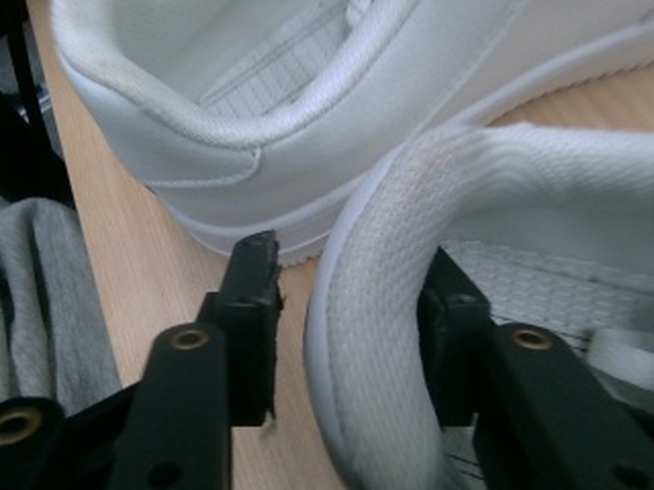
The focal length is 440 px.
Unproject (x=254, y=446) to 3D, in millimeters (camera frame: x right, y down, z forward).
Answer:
(-25, 70, 152)

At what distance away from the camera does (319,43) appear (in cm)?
17.3

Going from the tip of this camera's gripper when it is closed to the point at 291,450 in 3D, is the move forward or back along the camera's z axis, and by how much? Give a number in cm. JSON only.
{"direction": "forward", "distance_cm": 3.6}

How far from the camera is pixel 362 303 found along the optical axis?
8.2 cm

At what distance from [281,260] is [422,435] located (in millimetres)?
99

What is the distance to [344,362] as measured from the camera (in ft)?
0.273

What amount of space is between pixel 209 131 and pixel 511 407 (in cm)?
7.5

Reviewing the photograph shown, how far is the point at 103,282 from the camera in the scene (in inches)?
7.21

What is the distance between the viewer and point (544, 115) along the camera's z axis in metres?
0.162

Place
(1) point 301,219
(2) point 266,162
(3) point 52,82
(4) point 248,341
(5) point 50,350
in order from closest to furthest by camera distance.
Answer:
(4) point 248,341
(2) point 266,162
(1) point 301,219
(5) point 50,350
(3) point 52,82

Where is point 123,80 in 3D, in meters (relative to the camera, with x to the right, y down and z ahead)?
(-0.040, -0.032, 0.084)

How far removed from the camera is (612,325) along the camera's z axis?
0.424 feet

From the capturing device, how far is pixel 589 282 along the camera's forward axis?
5.44 inches

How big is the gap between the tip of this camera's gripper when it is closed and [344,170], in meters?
0.029

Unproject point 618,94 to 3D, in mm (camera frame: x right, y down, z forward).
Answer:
(100, -52, 159)

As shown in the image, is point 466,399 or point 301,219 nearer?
point 466,399

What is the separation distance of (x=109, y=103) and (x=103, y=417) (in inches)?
2.37

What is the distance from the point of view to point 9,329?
0.574ft

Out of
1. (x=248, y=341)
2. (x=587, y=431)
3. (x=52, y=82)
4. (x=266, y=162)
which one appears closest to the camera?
(x=587, y=431)

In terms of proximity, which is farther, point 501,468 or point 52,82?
point 52,82

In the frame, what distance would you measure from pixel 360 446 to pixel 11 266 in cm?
18.7

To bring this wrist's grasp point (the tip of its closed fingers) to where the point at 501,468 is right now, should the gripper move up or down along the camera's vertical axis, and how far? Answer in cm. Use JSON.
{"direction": "down", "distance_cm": 2.4}

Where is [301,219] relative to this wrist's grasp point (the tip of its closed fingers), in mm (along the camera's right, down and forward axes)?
(-9, -16, 21)

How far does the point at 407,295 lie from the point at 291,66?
0.127 m

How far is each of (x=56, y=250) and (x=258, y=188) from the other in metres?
0.143

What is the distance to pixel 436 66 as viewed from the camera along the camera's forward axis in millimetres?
103
